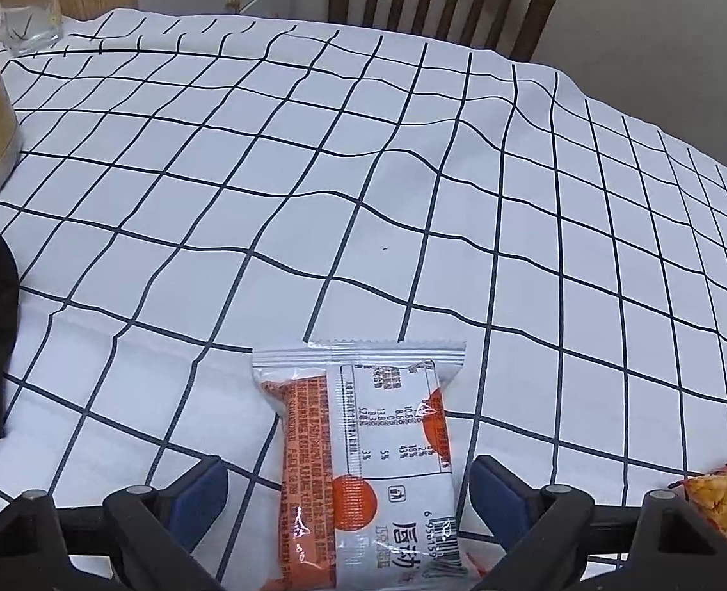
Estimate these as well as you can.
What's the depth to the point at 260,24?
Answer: Close to 13.9 inches.
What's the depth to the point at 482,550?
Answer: Close to 5.8 inches.
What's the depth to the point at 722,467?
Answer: Close to 6.3 inches.
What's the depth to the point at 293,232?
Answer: Close to 8.7 inches.
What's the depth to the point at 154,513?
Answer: Close to 3.5 inches.
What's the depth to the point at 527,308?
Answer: Close to 8.5 inches.
